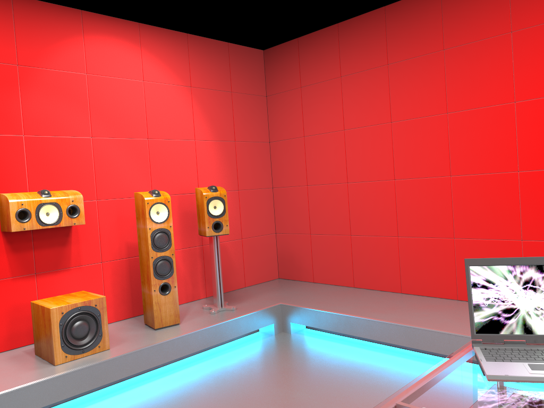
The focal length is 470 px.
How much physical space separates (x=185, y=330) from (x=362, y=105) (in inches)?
97.4

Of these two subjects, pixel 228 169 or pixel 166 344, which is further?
pixel 228 169

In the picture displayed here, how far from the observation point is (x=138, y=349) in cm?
311

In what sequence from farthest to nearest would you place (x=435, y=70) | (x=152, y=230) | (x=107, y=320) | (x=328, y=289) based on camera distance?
1. (x=328, y=289)
2. (x=435, y=70)
3. (x=152, y=230)
4. (x=107, y=320)

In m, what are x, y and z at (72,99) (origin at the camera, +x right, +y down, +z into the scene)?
(-1.54, -0.80, 3.63)

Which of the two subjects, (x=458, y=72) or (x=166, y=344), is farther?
(x=458, y=72)

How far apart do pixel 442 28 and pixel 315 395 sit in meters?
2.90

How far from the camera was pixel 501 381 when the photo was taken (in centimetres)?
126

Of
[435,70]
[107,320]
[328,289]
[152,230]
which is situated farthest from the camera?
[328,289]

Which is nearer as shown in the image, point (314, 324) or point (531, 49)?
point (531, 49)

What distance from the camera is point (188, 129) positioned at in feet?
14.4

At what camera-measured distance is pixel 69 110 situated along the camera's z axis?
361 cm

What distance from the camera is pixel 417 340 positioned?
10.4 ft

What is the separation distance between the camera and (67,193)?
3.40 meters

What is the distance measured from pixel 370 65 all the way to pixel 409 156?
2.98 ft

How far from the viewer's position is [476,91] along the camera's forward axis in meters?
3.57

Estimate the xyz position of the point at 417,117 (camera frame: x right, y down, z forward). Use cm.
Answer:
(121, -72, 392)

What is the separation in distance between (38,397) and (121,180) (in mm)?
1791

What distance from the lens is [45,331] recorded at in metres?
2.98

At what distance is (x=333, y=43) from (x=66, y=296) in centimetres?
318

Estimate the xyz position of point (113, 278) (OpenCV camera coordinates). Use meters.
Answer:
(-1.29, 0.60, 3.84)

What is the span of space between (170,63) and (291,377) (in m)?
2.88

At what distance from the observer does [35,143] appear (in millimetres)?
3431
